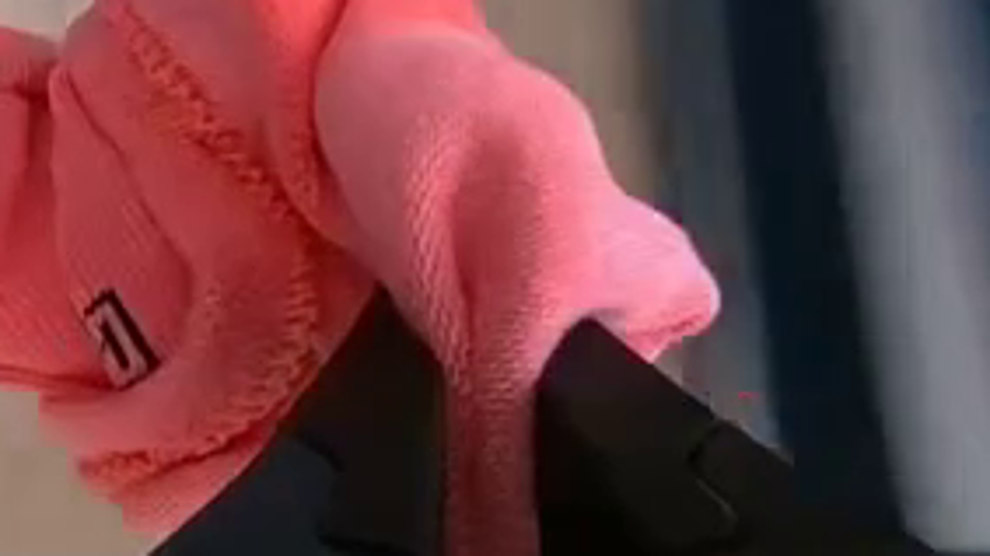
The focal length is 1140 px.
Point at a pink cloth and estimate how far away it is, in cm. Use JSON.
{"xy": [124, 208], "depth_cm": 11.1}
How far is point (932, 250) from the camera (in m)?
0.18
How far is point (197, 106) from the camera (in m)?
0.11
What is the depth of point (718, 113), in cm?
26.9
